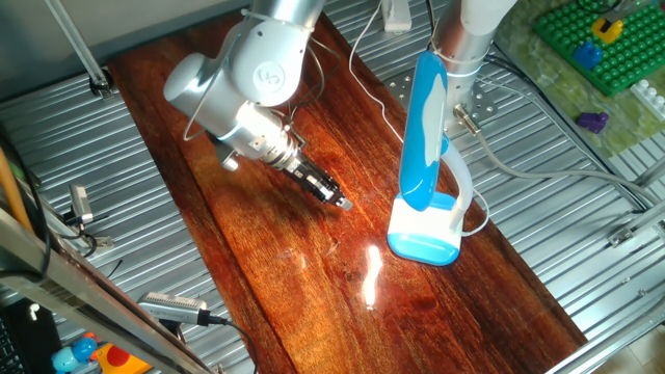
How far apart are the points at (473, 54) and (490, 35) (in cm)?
5.1
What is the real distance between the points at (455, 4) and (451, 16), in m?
0.032
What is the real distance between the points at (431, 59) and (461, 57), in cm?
8.8
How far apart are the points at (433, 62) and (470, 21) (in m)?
0.168
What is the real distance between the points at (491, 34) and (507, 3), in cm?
8.6
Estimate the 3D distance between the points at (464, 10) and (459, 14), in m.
0.025
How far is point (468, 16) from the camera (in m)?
0.920
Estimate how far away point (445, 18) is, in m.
0.995
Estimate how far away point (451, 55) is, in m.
1.030
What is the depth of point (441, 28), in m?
1.017
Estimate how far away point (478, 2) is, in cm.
88.3
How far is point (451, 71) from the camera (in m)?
1.066
